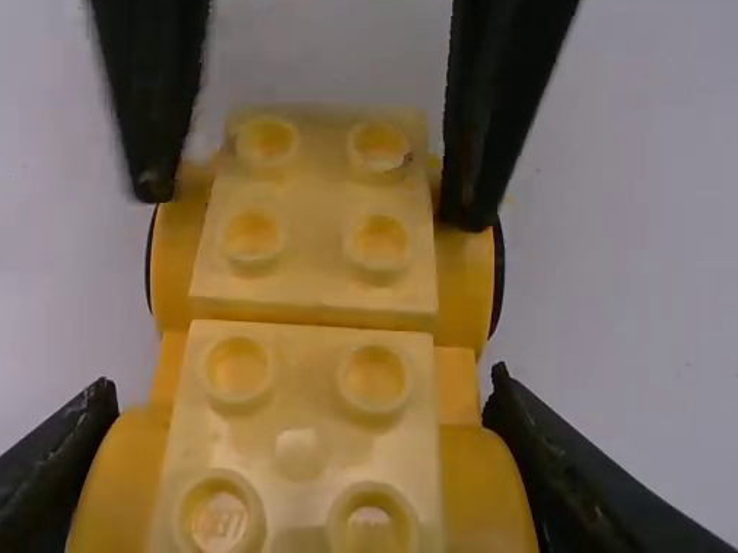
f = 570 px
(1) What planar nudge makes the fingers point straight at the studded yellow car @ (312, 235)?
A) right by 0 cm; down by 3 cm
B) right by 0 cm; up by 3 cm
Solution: B)
